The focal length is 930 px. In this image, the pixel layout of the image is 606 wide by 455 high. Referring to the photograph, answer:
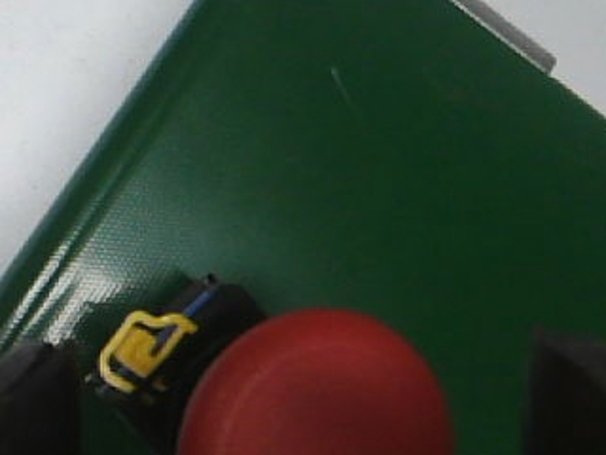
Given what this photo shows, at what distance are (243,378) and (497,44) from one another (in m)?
0.125

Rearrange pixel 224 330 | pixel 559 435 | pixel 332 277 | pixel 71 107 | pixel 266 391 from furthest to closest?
pixel 71 107 → pixel 332 277 → pixel 224 330 → pixel 266 391 → pixel 559 435

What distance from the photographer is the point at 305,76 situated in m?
0.206

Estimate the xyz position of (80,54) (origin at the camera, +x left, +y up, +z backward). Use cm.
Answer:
(6.3, 4.9, -26.0)

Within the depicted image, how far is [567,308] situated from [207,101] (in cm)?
9.9

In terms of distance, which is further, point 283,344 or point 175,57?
point 175,57

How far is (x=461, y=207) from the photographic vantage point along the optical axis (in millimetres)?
216

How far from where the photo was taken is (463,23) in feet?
0.718

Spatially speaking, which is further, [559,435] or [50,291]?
[50,291]

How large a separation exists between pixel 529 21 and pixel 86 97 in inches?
5.81

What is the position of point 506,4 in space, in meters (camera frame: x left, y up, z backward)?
(-0.067, 0.074, -0.304)

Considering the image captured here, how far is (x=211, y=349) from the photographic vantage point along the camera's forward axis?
0.596ft

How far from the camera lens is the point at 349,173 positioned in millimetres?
208

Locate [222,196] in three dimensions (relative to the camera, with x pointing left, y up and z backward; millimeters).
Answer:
(17, 7, -199)

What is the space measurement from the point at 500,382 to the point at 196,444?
10.7 cm

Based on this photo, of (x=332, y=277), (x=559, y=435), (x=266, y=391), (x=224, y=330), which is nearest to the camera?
(x=559, y=435)

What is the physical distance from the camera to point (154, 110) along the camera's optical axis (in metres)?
0.198

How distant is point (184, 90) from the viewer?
198 millimetres

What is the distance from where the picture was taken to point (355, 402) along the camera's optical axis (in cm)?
13.1

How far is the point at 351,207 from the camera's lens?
0.208 metres

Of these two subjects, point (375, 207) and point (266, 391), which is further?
point (375, 207)

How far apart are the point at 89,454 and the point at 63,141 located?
0.101 meters
